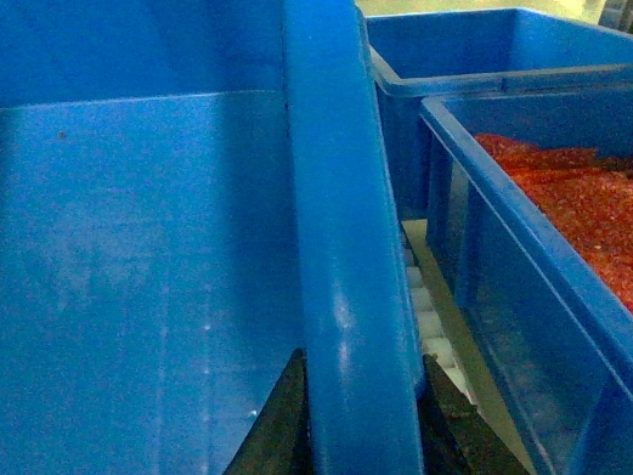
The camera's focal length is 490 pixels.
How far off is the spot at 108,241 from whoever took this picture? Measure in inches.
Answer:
~10.1 inches
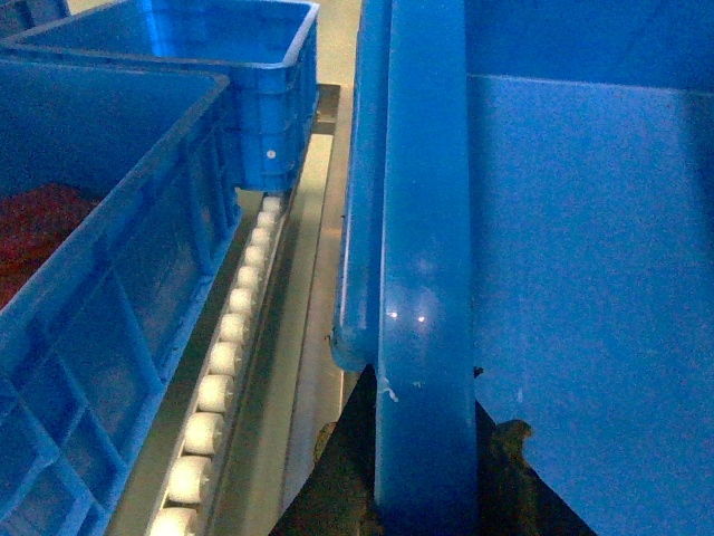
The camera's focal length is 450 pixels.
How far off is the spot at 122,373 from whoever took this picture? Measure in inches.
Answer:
~11.9 inches
